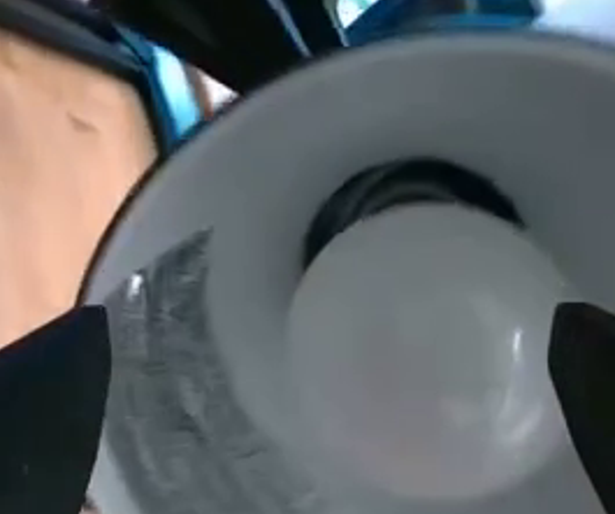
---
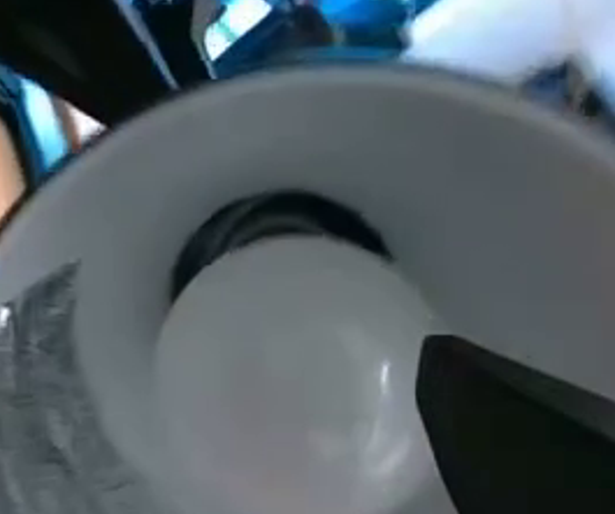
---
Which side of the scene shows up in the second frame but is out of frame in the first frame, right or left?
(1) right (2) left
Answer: (1)
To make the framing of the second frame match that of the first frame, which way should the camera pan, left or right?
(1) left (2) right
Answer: (1)
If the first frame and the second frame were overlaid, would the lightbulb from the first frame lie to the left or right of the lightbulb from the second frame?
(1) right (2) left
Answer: (1)
